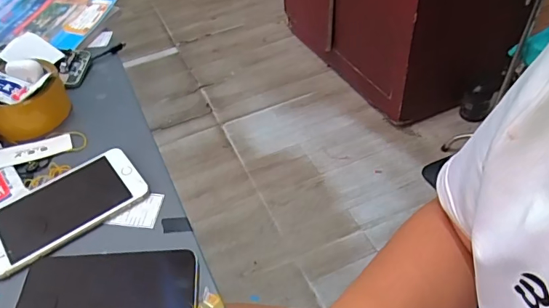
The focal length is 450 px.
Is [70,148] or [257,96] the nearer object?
[70,148]

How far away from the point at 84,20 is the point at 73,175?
0.313 meters

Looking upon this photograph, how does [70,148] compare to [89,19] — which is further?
[89,19]

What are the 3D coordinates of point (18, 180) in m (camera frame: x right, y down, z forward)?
(-0.265, 0.028, 0.445)

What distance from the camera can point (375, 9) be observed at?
139.9cm

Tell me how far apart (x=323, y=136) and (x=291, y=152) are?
116 millimetres

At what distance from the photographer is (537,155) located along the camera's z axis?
0.276 meters

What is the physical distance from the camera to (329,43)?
1.670 metres

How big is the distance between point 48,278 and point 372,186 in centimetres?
109.3

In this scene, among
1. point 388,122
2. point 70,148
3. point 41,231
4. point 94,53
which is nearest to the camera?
point 41,231

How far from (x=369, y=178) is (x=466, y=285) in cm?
97.7

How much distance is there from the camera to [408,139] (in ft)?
4.822

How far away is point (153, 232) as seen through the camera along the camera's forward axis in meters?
0.407

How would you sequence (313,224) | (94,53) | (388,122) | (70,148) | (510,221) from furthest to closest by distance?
1. (388,122)
2. (313,224)
3. (94,53)
4. (70,148)
5. (510,221)

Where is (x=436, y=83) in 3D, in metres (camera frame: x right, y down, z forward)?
(0.488, -0.213, 1.412)

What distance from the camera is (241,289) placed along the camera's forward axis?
44.71 inches

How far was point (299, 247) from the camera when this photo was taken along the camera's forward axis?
1228mm

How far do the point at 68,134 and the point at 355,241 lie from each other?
2.939ft

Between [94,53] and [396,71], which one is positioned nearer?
[94,53]

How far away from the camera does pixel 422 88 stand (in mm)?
1398

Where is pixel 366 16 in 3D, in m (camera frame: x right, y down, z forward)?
(0.290, -0.437, 1.453)

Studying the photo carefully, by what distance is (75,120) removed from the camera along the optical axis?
1.703 ft

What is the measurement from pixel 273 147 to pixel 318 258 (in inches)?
16.74
